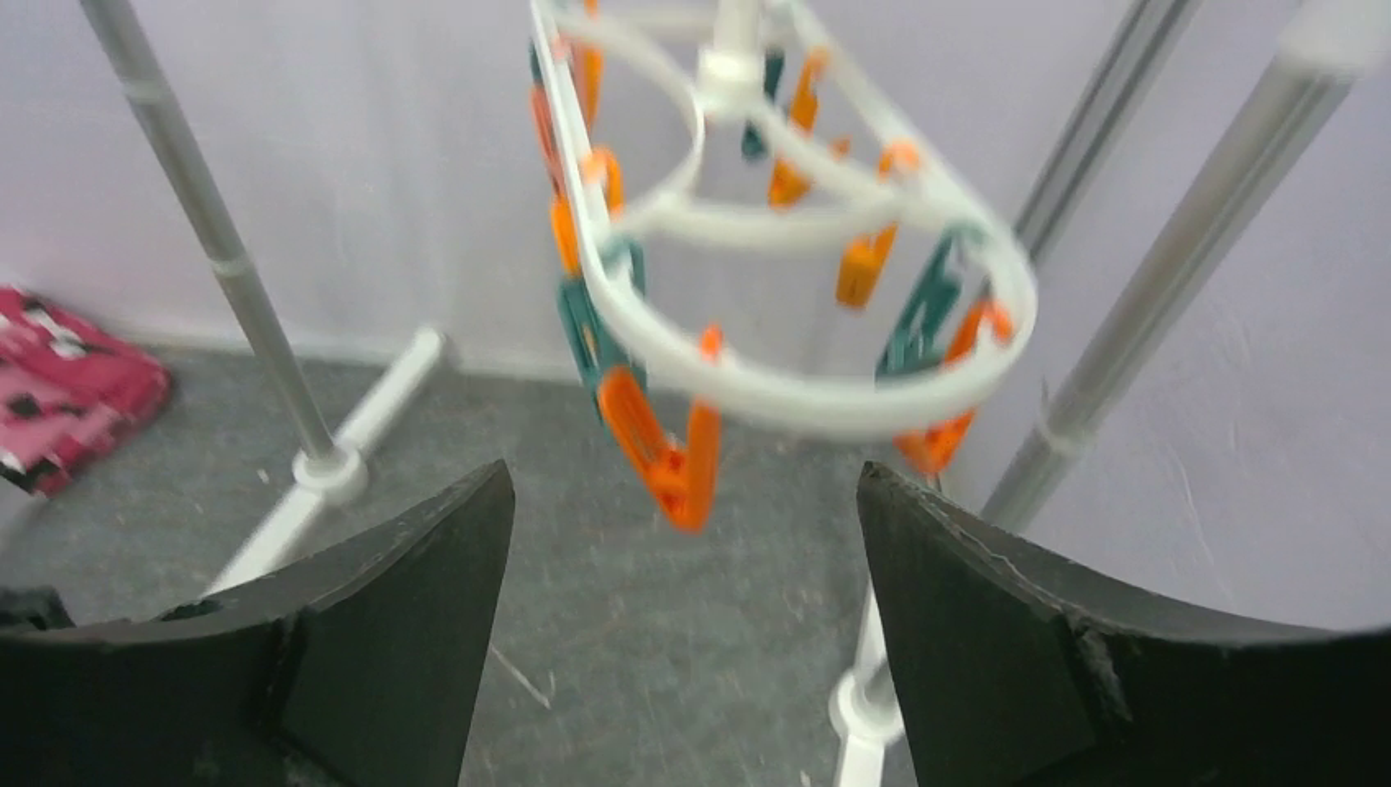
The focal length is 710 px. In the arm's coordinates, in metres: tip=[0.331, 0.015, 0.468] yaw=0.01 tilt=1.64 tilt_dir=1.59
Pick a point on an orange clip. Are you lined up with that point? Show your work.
Orange clip: at (678, 471)
Going straight down, the gripper lands: below the picture
Error right in the picture ~ 0.002 m
Error up in the picture ~ 0.034 m
Picture right, in the arm's axes = (cos(yaw), sin(yaw)) = (cos(0.01), sin(0.01)) = (1.000, 0.010)
Picture up, in the arm's axes = (-sin(yaw), cos(yaw)) = (-0.010, 1.000)
Move = error right * picture right + error up * picture up = 0.002 * (1.000, 0.010) + 0.034 * (-0.010, 1.000) = (0.002, 0.034) m
Target = tip + move = (0.331, 0.015) + (0.002, 0.034) = (0.333, 0.049) m
Length of the move = sqrt(0.002**2 + 0.034**2) = 0.034 m
Lined up (within 0.02 m)? 0.034 >= 0.02, so no
